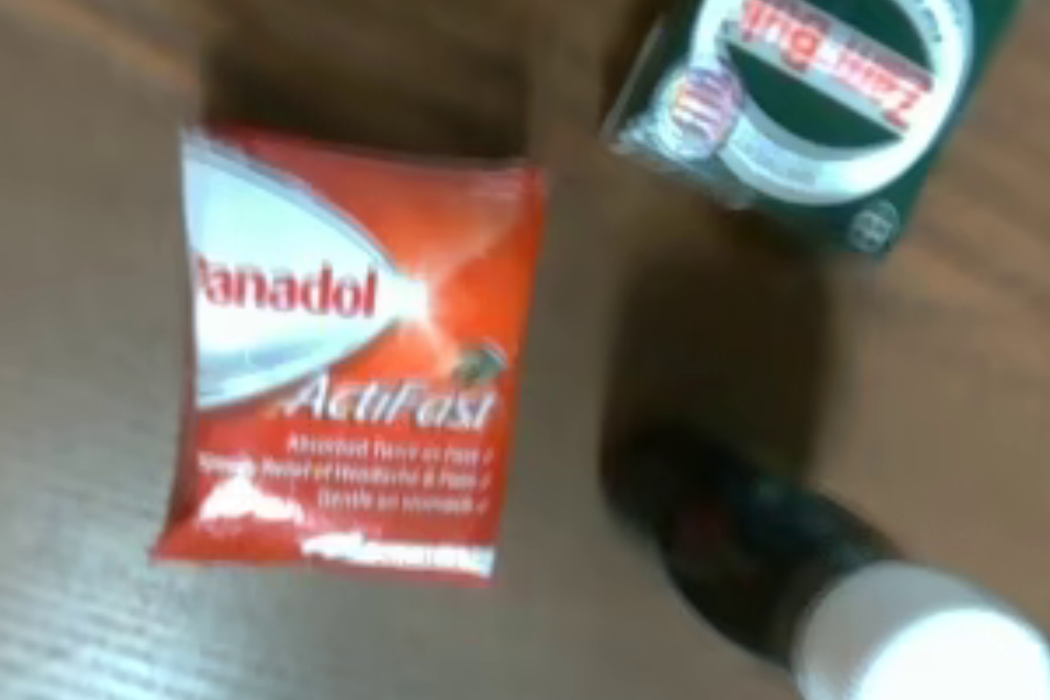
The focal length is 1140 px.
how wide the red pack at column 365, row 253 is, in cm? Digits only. 6.2
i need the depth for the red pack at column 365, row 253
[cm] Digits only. 21.2
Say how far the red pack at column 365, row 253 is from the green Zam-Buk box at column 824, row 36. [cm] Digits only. 10.1
